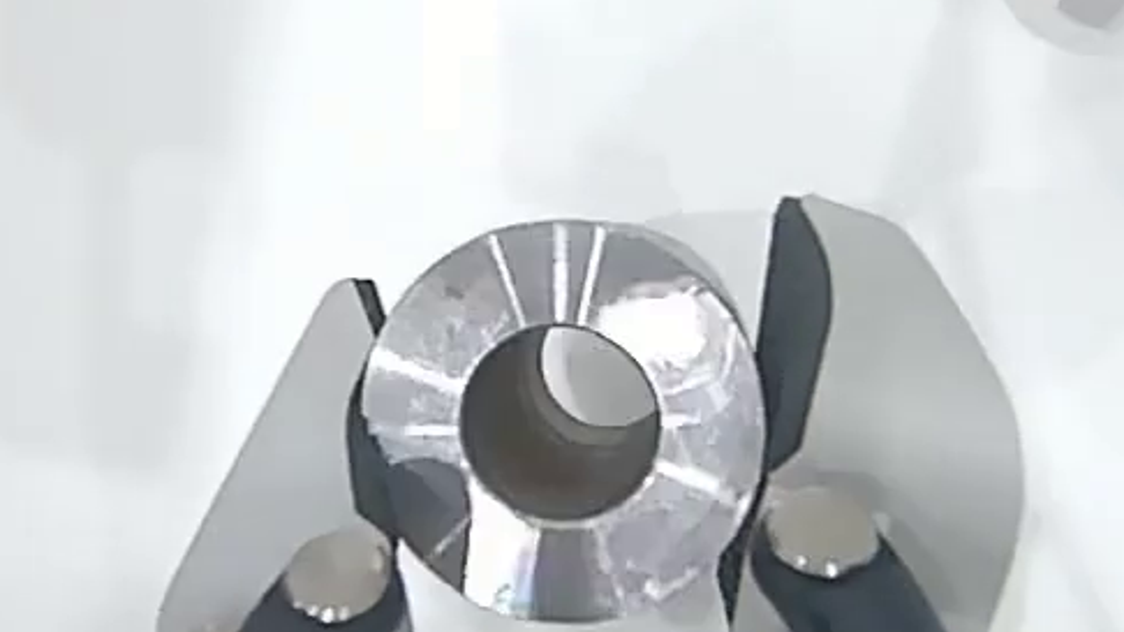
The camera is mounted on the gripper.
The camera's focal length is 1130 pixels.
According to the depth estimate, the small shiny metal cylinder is 3.9 inches from the camera.
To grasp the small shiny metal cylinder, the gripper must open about 1.4 inches.
